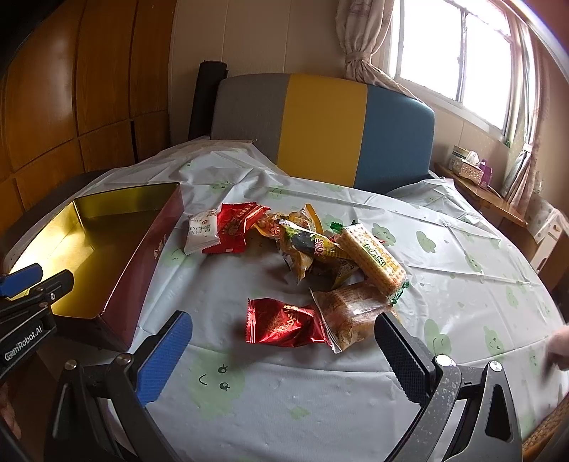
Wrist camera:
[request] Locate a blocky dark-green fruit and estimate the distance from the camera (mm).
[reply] I don't see any blocky dark-green fruit in this image.
[request] Estimate the distance that separates the red foil packet at pixel (x=285, y=322) and the point at (x=259, y=411). Tell me briefly.
[reply] 79 millimetres or so.
